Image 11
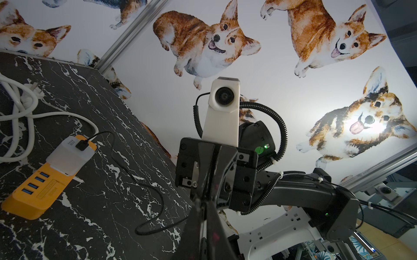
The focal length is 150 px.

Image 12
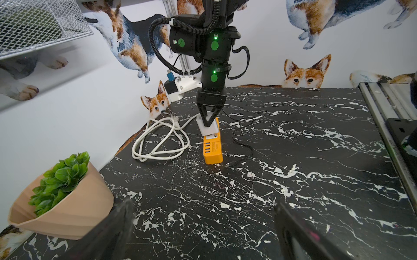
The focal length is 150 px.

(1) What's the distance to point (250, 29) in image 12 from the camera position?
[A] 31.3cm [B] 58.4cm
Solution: B
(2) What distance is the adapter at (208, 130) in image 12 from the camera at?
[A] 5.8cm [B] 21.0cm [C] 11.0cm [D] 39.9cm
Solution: D
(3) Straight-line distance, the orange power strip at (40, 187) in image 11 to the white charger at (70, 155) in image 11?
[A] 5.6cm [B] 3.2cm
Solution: A
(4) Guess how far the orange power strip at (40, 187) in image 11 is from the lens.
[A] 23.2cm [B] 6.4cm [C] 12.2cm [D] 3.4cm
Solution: A
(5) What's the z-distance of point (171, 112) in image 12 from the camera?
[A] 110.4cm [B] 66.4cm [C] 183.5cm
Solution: B
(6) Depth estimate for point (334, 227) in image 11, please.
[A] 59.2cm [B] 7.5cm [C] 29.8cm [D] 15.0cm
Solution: C
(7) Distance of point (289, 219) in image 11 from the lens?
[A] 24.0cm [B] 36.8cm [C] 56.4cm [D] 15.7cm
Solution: B
